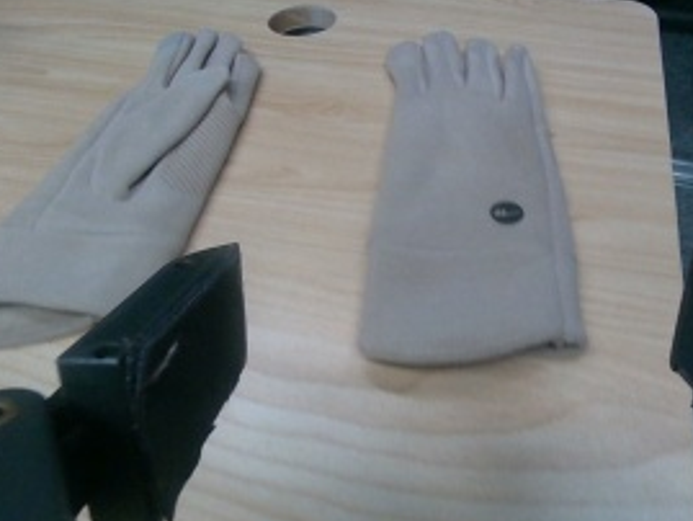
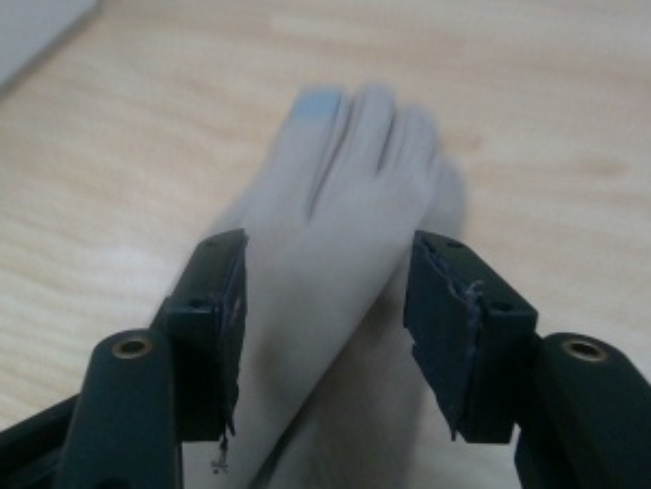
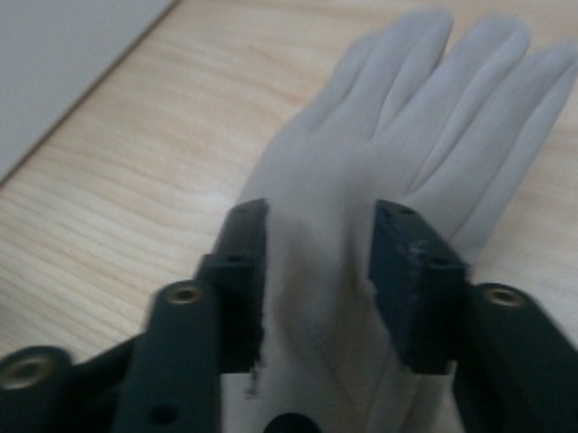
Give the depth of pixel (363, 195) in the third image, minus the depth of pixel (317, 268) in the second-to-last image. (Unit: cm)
-3.4 cm
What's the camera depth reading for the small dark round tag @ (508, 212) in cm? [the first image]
24.1 cm
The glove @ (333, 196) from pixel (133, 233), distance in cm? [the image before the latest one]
7.2 cm
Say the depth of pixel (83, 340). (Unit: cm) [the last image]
14.8 cm
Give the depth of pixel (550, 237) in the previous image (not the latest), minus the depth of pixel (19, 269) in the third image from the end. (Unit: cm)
-8.8 cm
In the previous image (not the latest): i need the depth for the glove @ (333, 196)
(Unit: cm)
15.8 cm
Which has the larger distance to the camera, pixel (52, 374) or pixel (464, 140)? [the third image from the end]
Pixel (464, 140)
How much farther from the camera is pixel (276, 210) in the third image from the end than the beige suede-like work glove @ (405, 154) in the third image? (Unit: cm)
17.2 cm
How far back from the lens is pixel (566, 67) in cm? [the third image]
10.9 cm
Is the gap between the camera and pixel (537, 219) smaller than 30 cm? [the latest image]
Yep
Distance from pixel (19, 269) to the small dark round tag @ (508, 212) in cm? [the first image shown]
21.2 cm
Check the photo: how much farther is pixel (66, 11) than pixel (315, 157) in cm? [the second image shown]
6.1 cm
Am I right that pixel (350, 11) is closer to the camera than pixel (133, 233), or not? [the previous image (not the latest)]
Nope
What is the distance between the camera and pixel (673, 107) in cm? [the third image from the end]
129.2 cm
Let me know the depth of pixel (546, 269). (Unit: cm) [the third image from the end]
21.7 cm
